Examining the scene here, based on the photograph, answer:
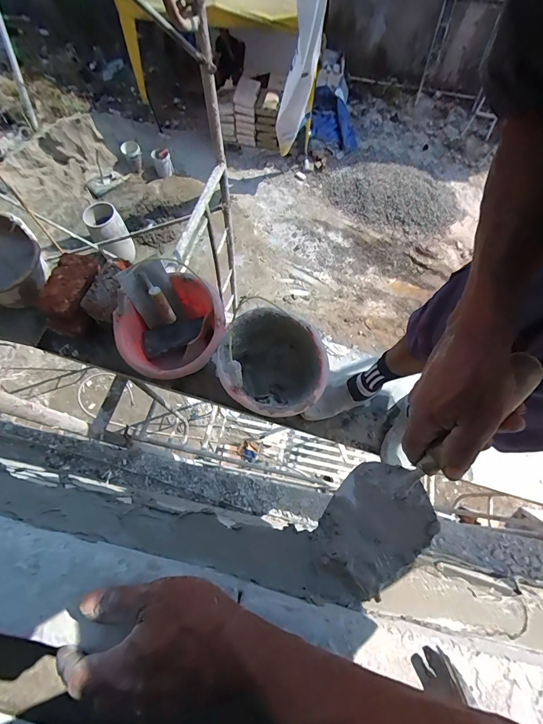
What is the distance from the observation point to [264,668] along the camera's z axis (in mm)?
198

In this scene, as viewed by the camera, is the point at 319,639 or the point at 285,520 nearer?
the point at 319,639

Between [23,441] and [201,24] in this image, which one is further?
[23,441]

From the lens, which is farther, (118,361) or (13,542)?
(118,361)

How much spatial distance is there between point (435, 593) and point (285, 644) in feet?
0.709

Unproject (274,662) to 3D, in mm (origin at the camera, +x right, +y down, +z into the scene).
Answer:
(2, 178, 201)

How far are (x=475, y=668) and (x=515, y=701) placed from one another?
3.4cm

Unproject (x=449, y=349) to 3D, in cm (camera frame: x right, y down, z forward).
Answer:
(14.8, -1.0, 28.1)

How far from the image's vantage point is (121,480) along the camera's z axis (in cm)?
138.3

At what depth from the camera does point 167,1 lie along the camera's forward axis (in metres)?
0.905

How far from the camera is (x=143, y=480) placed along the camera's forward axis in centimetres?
140.2

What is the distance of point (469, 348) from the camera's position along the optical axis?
269mm

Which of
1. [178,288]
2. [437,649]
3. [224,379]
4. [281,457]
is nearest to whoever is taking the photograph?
[437,649]

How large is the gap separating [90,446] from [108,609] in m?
1.361

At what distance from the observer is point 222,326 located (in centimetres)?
88.6

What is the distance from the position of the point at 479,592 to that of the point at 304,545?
0.622 ft

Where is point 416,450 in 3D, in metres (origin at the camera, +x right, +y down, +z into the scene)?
(0.133, 0.081, 0.311)

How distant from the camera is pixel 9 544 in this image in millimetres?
305

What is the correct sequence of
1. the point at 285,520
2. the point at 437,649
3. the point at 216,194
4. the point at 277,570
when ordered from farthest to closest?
1. the point at 216,194
2. the point at 285,520
3. the point at 277,570
4. the point at 437,649

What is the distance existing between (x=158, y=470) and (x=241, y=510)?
0.386m

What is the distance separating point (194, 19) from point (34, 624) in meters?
1.448

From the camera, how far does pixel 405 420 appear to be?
1039mm

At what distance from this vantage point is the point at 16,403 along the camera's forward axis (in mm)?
729
